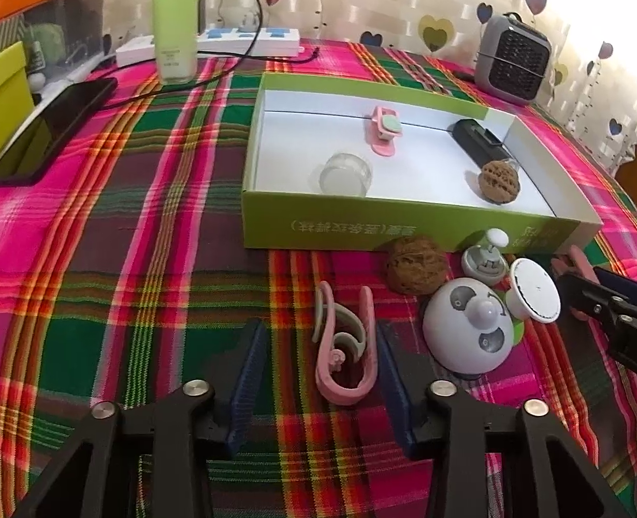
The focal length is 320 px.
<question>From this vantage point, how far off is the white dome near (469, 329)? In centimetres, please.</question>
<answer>Roughly 12 cm.</answer>
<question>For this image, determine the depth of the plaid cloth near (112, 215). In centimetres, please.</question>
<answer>Roughly 16 cm.</answer>
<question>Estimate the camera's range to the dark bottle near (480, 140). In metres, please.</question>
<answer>Roughly 0.23 m.</answer>
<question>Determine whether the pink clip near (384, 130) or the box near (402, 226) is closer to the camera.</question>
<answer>The box.</answer>
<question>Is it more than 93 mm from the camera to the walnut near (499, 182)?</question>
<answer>Yes.</answer>
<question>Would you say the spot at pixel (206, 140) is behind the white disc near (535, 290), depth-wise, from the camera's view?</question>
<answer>Yes.</answer>
